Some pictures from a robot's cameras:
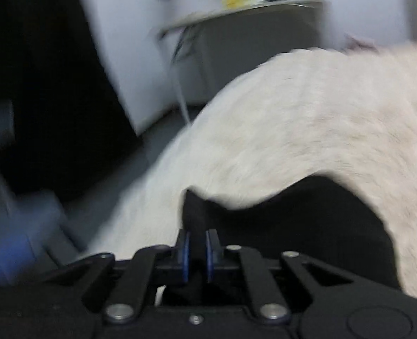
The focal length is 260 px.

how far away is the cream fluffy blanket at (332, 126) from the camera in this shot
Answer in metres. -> Roughly 0.4 m.
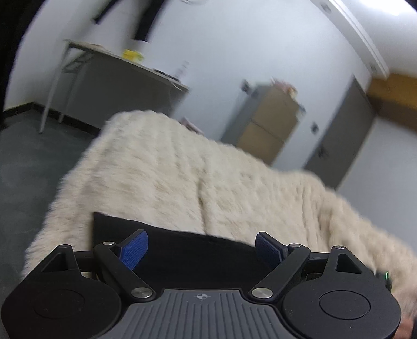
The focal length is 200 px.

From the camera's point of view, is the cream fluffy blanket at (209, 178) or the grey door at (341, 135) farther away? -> The grey door, I'd say.
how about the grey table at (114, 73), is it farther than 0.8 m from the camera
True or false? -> true
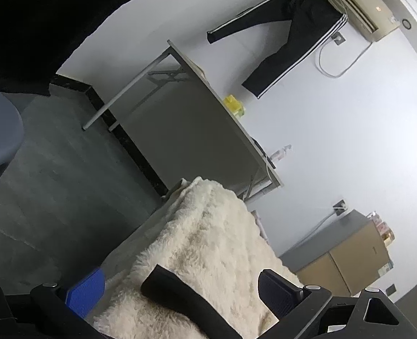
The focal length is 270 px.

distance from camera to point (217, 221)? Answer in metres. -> 0.6 m or so.
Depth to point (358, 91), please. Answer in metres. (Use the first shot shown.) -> Point (358, 91) sits about 0.5 m away.
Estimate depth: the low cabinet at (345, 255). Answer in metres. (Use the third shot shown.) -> 1.4 m or so.
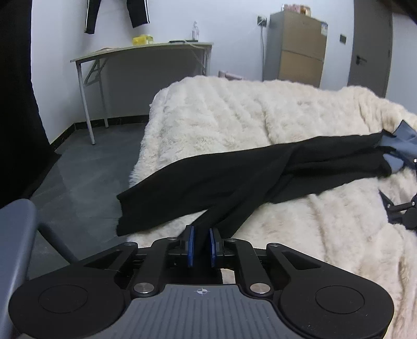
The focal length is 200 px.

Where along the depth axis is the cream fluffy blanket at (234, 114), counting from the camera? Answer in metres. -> Roughly 0.5 m.
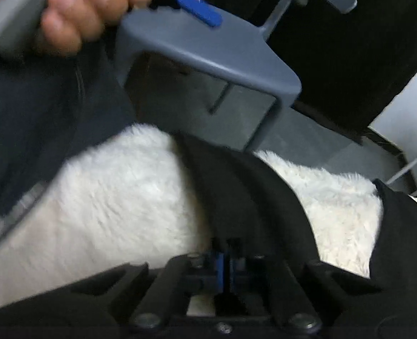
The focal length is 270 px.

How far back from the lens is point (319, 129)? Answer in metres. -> It's roughly 1.4 m from the lens.
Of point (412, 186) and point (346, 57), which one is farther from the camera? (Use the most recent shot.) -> I think point (412, 186).
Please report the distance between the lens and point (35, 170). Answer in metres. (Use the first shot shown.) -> The camera is 1.2 m from point (35, 170).
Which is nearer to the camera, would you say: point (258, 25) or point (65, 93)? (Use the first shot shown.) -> Point (65, 93) is nearer.
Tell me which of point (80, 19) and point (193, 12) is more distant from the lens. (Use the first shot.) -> Point (193, 12) is farther.
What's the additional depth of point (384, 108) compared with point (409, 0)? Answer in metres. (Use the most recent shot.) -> It's 0.6 m farther away.
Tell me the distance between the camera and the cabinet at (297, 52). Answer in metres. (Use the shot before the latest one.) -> 1.1 m or so.
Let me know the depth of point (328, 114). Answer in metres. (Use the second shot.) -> Approximately 2.0 m.
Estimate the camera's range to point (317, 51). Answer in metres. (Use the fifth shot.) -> 1.2 m from the camera.
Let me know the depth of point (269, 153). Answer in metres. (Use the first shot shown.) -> Roughly 0.4 m from the viewpoint.
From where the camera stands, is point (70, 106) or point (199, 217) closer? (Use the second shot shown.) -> Point (199, 217) is in front.
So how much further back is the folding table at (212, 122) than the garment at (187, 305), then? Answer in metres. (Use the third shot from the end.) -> 1.5 m, approximately.
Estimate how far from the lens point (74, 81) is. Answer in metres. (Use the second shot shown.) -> I'd say 1.4 m.
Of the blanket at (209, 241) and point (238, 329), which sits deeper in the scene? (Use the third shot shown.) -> The blanket at (209, 241) is farther.
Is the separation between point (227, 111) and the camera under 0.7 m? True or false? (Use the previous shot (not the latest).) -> true
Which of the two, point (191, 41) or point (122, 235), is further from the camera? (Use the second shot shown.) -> That would be point (191, 41).
